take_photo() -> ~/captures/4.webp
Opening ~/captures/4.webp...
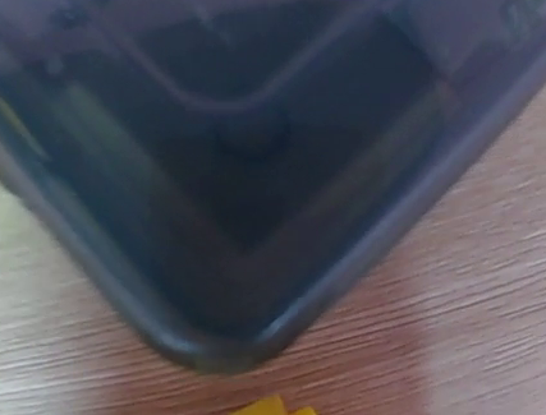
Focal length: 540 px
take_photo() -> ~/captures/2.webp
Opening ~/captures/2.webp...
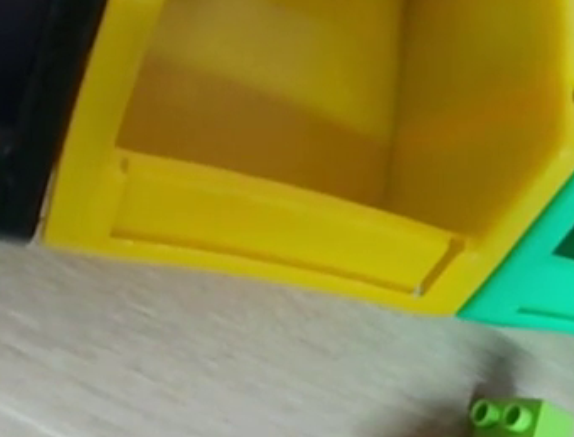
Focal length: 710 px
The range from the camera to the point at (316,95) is 8.9 inches.
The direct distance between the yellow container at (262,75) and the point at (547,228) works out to 3.8 inches.
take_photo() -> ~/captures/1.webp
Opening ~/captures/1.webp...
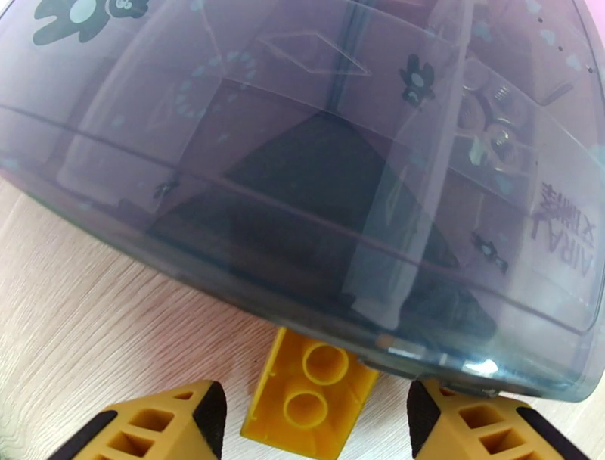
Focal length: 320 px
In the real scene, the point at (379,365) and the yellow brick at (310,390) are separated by 1.2 inches, point to point.
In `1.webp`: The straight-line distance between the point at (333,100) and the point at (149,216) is 1.5 inches.
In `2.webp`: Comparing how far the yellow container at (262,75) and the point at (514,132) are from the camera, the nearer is the point at (514,132).
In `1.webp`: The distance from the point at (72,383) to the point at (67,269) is 2.1 inches.
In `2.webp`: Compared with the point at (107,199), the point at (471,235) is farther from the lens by 1.5 inches.
